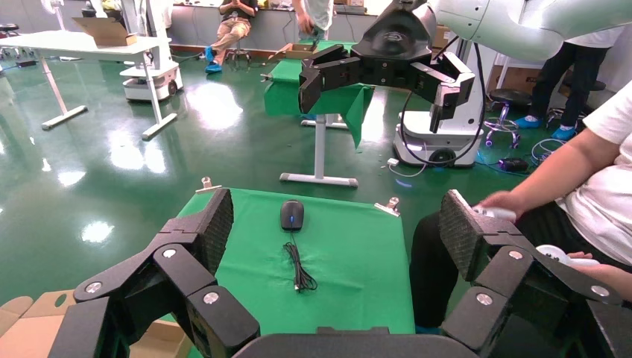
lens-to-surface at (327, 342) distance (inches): 2.8
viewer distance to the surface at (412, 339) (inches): 2.8
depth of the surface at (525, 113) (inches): 102.0
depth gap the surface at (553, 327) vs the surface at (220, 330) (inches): 0.9
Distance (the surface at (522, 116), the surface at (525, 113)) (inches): 1.7
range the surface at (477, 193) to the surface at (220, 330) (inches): 78.7
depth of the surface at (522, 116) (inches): 101.6
